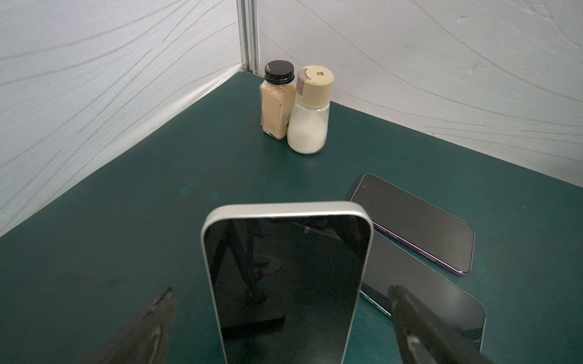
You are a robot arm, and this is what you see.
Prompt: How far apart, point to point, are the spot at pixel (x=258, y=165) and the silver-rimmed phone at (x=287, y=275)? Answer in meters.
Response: approximately 0.252 meters

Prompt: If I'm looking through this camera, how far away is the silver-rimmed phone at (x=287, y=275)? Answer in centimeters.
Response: approximately 10.0 centimeters

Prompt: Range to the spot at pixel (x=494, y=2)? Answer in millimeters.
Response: approximately 308 millimeters

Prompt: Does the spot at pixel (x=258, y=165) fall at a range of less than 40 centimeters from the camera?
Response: yes

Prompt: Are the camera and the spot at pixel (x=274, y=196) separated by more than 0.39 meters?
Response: no

